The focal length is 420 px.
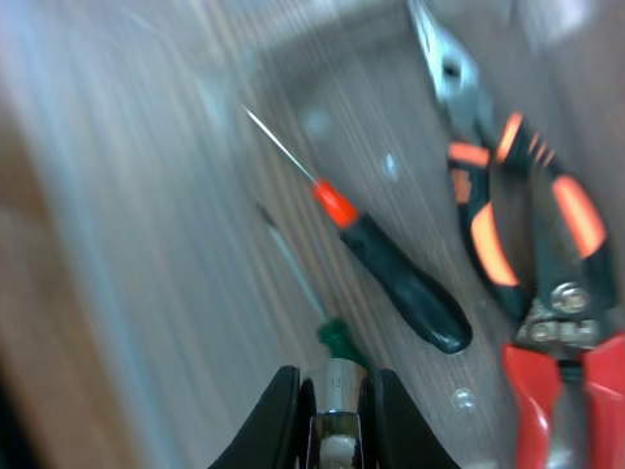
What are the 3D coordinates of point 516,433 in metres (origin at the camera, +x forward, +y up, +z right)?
(0.198, -0.096, 0.099)

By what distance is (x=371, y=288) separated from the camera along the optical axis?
208 mm

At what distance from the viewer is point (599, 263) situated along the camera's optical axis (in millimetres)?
163

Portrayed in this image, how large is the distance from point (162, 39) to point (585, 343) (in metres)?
0.245

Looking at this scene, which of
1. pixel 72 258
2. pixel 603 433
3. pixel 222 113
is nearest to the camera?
pixel 603 433

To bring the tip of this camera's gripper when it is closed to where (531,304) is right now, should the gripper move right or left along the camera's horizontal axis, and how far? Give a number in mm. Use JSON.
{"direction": "right", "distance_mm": 87}

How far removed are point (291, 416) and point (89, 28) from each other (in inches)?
9.53

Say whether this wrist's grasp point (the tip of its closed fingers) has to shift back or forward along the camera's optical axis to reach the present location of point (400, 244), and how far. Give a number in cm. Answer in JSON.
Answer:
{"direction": "forward", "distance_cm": 10.9}

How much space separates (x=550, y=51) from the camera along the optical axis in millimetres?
182

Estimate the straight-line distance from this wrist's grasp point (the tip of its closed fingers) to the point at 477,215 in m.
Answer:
0.112

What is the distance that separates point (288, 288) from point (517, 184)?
0.392ft

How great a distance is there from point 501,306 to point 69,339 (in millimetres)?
236

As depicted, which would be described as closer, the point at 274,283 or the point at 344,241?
the point at 344,241

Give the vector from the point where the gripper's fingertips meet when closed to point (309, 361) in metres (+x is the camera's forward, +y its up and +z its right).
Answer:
(0.124, -0.031, -0.006)

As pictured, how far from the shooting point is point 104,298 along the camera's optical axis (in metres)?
0.243

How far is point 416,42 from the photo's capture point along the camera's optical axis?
7.65 inches

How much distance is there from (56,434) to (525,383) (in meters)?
0.263

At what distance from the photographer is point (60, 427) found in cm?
25.8

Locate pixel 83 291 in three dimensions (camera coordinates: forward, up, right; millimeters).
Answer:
(246, -32, -129)

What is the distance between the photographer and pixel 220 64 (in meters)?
0.217

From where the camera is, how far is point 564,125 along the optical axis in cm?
18.3

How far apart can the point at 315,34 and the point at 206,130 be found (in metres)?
0.073

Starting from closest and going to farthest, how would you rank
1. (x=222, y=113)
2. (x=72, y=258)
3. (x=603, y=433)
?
(x=603, y=433)
(x=222, y=113)
(x=72, y=258)

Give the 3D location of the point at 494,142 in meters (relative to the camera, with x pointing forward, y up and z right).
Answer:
(0.177, 0.040, 0.078)

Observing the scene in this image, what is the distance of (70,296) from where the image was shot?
248mm

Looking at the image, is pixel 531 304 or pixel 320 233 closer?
pixel 531 304

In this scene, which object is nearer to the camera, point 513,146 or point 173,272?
point 513,146
